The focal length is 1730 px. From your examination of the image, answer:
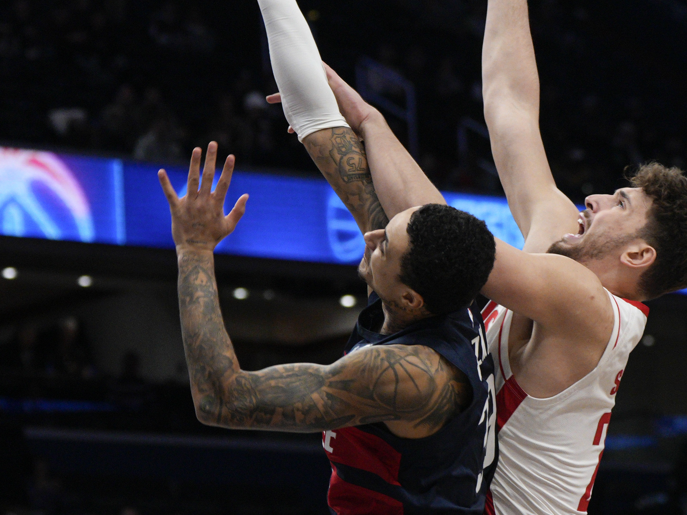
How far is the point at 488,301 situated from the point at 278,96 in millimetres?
770

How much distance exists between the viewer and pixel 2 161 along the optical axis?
15.3 m

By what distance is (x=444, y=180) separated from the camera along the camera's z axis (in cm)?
1793

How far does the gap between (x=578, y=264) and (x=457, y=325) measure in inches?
13.9

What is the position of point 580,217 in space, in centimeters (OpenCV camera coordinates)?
(61, -10, 445)

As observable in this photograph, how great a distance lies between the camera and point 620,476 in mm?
19922

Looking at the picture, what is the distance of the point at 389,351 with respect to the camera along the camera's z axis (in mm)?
3761

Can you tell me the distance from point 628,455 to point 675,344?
17.5 ft

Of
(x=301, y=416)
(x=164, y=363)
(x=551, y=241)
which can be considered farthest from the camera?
(x=164, y=363)

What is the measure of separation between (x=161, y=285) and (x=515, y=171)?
58.8 ft

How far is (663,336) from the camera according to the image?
25252 mm

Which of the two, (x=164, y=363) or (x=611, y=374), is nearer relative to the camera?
(x=611, y=374)

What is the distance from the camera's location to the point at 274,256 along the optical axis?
1653 cm

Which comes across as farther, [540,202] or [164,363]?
[164,363]

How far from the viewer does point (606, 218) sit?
4265mm

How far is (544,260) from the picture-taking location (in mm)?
3952

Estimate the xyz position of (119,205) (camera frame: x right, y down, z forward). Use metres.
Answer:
(-2.06, -0.47, 15.88)

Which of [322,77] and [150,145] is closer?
[322,77]

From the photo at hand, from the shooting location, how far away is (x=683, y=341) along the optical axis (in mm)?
25356

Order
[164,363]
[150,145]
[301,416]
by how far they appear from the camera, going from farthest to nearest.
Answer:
1. [164,363]
2. [150,145]
3. [301,416]

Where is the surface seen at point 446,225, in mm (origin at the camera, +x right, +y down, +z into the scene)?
(220, -69, 3693)

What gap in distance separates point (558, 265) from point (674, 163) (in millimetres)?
17046

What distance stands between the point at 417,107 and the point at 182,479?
4812 mm
